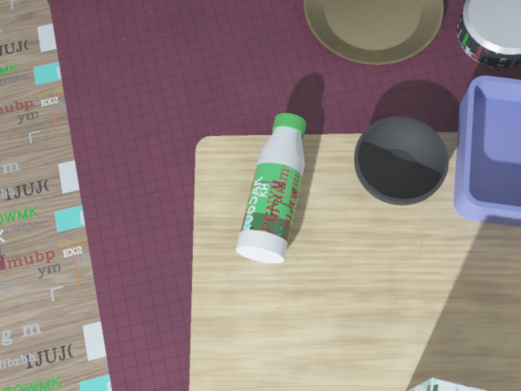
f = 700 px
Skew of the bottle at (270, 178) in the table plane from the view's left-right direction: 77 degrees
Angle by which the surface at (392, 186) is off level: 0 degrees
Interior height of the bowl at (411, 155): 1.1 inches
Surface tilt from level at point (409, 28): 0 degrees
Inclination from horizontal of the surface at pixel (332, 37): 20 degrees
